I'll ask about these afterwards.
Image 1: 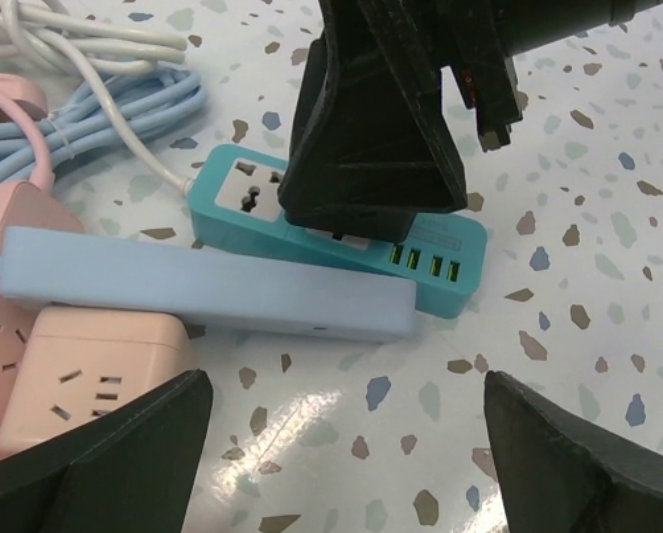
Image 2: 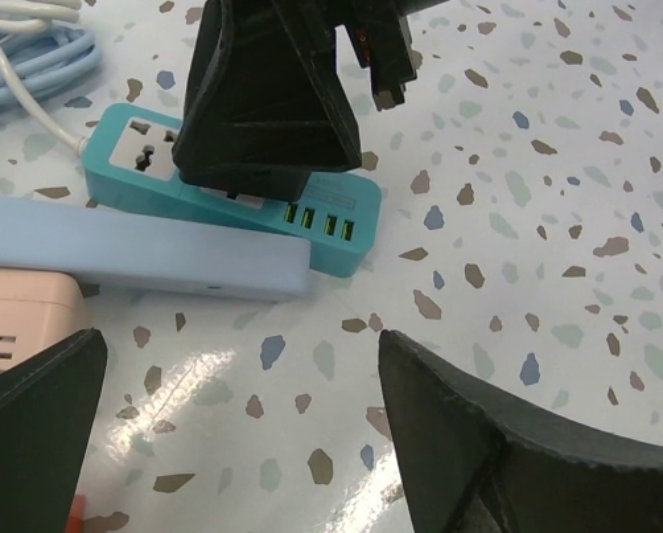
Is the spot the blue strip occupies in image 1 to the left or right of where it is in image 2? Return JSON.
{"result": "right"}
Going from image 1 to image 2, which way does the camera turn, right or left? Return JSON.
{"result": "right"}
